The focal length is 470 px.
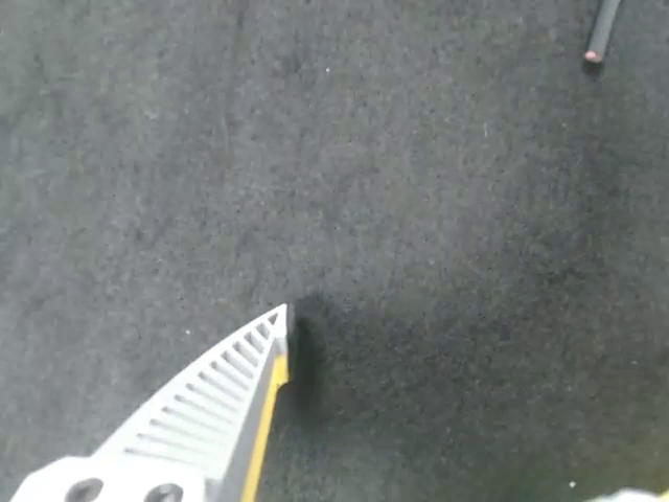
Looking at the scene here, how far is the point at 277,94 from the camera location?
0.463 ft

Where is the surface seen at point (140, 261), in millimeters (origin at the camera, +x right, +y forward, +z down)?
(-54, 141, 5)

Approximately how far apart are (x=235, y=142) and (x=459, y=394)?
0.099m

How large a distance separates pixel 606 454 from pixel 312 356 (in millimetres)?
90

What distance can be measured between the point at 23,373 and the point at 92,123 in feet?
0.249

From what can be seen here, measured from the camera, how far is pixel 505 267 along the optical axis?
0.455ft

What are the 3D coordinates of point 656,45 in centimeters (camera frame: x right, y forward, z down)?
(9.0, 12.8, -5.4)

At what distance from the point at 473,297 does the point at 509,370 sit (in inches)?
0.92

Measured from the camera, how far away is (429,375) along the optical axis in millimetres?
139

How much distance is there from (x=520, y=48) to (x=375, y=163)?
5.1 cm

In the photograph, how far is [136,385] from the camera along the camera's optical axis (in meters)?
0.140

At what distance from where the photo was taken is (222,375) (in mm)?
113

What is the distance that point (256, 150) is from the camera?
0.141 meters

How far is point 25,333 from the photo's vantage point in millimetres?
141

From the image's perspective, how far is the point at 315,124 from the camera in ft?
0.462

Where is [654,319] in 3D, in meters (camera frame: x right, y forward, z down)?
(0.096, 0.138, 0.022)

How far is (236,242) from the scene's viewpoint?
0.141 meters

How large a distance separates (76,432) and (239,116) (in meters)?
0.104
